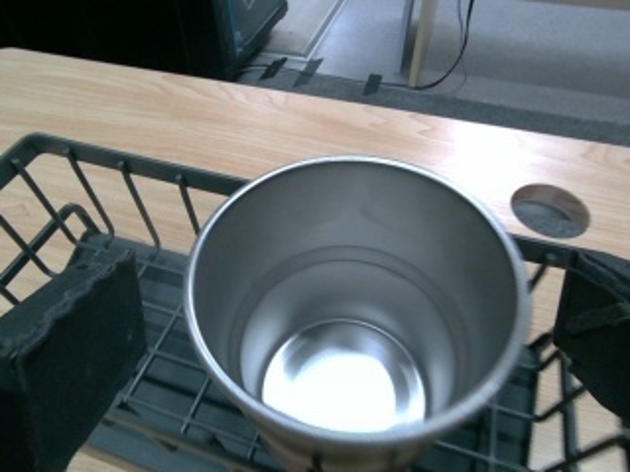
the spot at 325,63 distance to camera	1649 millimeters
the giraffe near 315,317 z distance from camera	Not found
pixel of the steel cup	353,303
